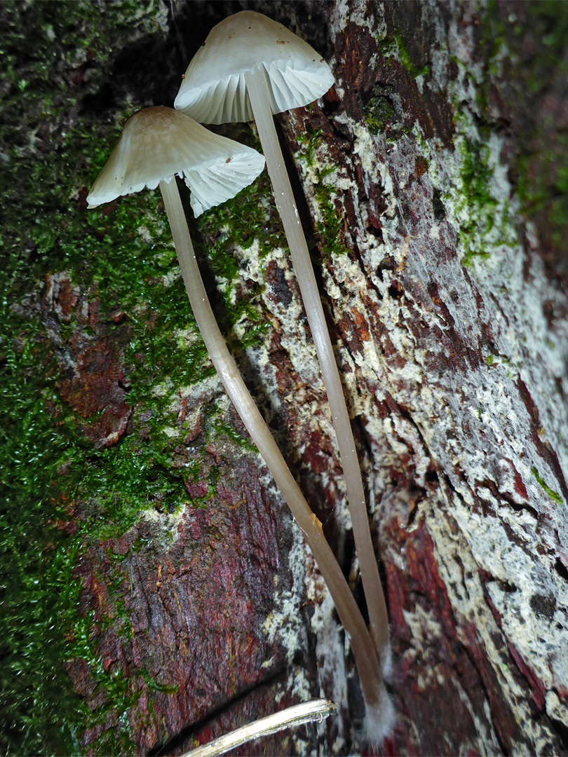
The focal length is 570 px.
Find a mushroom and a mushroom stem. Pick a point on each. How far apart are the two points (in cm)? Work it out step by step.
Mushroom: at (261, 92), depth ≈ 8.0 cm
Mushroom stem: at (322, 352), depth ≈ 8.4 cm
Gap across the image ≈ 3.7 cm
Depth gap = 8.4 − 8.0 = 0.4 cm
Distance = √(gap across the image² + depth gap²) = √(3.7² + 0.4²) = 3.7 cm
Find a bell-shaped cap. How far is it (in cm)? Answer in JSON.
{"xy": [173, 156], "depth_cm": 7.4}
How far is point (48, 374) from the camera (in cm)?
8.7
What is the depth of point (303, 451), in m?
0.098
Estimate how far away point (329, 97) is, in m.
0.083
